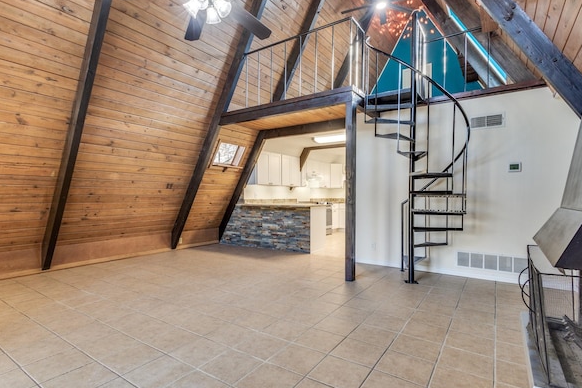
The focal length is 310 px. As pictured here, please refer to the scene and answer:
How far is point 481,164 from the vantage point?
4122 mm

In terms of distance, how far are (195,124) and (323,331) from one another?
367cm

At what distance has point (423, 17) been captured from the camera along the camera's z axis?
23.9 ft

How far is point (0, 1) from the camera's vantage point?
262 cm

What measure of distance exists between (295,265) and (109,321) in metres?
2.74

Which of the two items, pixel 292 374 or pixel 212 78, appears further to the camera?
pixel 212 78

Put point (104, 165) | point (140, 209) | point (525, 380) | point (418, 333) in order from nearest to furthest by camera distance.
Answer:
1. point (525, 380)
2. point (418, 333)
3. point (104, 165)
4. point (140, 209)

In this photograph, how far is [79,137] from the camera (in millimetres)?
3581

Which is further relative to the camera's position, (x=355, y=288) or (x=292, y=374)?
(x=355, y=288)

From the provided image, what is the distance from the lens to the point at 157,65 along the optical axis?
12.8 ft

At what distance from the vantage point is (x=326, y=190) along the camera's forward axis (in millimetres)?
9847

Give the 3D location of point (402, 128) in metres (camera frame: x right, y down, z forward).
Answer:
(1.64, -0.96, 4.61)

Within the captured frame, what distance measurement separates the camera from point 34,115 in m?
3.30

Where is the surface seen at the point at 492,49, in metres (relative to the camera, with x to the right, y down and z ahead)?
(2.97, -2.13, 4.65)

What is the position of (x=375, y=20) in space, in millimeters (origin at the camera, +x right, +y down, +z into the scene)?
(1962, -4030, 7272)

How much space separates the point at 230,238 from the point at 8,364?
190 inches

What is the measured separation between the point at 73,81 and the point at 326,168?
23.2ft

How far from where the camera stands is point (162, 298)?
3.40m

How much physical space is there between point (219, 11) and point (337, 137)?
4371mm

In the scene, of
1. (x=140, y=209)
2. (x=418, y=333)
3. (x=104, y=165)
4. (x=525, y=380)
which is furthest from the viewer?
(x=140, y=209)

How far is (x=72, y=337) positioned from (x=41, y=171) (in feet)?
7.50

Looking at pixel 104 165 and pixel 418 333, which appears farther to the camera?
pixel 104 165

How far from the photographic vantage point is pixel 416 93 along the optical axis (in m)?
4.02
